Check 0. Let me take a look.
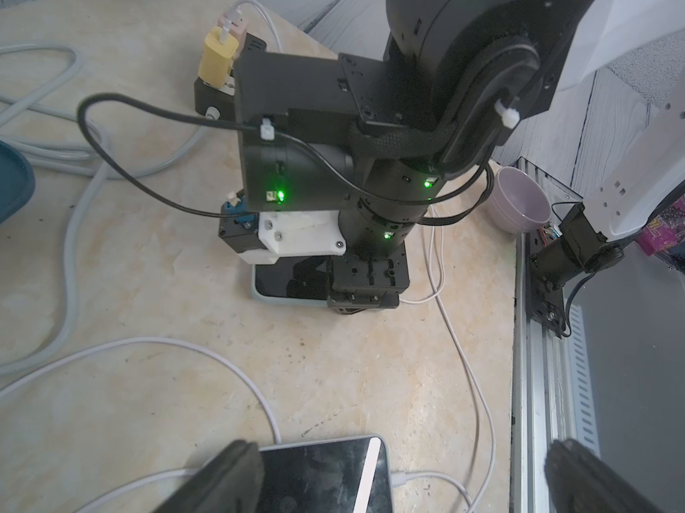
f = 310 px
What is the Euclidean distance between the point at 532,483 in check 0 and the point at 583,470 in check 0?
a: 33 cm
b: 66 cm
a: 33 cm
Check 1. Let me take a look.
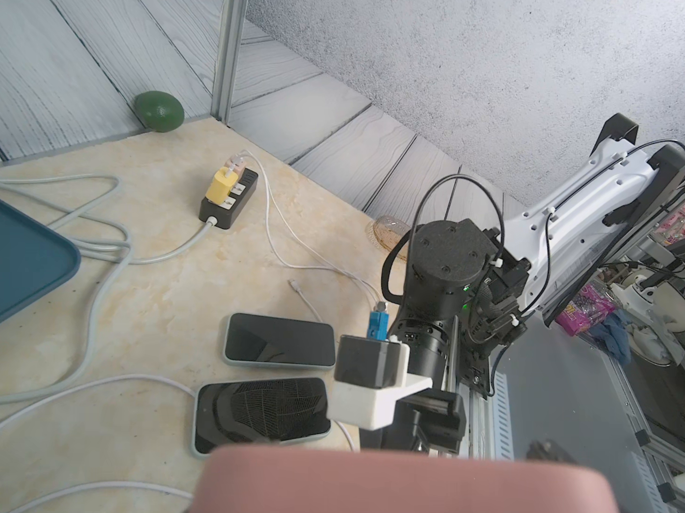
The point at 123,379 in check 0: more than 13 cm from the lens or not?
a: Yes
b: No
a: Yes
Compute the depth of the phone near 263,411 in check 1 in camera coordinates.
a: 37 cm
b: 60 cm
a: 37 cm
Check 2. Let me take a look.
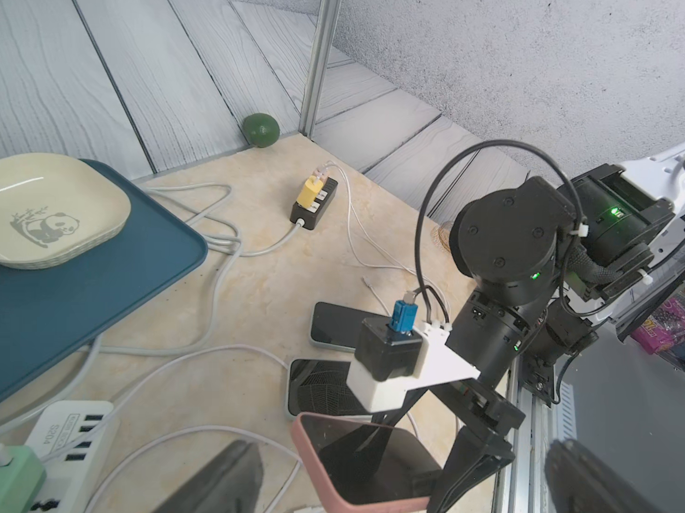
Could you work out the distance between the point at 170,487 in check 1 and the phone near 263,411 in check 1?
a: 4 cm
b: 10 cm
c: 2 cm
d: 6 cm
b: 10 cm
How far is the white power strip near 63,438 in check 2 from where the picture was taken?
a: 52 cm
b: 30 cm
b: 30 cm
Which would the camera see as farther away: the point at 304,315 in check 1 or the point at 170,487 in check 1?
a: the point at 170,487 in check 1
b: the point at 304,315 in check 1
b: the point at 304,315 in check 1
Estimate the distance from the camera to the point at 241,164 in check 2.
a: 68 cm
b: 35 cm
a: 68 cm
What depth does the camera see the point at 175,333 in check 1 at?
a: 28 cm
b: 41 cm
b: 41 cm
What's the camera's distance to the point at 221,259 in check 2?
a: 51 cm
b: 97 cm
a: 51 cm
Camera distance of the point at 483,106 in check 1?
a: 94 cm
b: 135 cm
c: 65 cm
c: 65 cm
